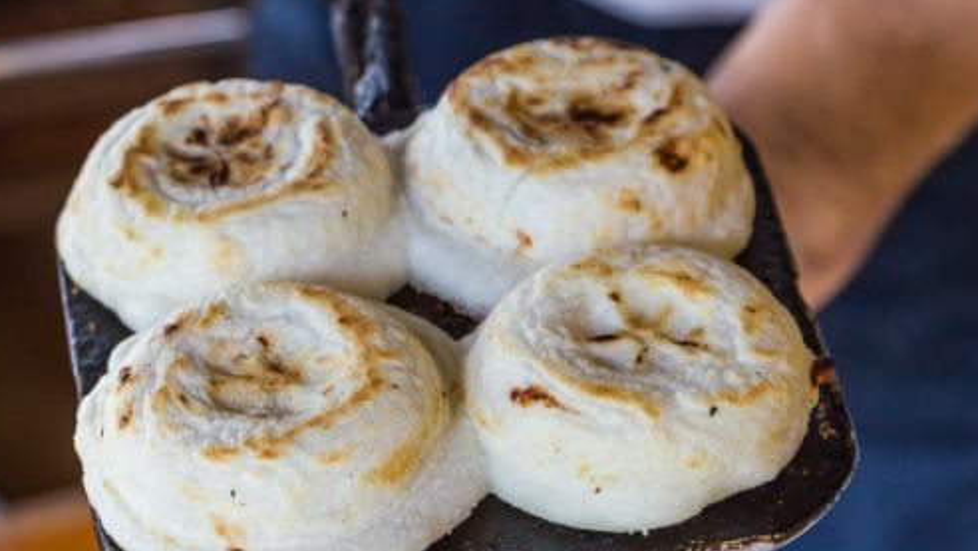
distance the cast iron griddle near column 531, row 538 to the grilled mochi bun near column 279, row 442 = 6.2cm.
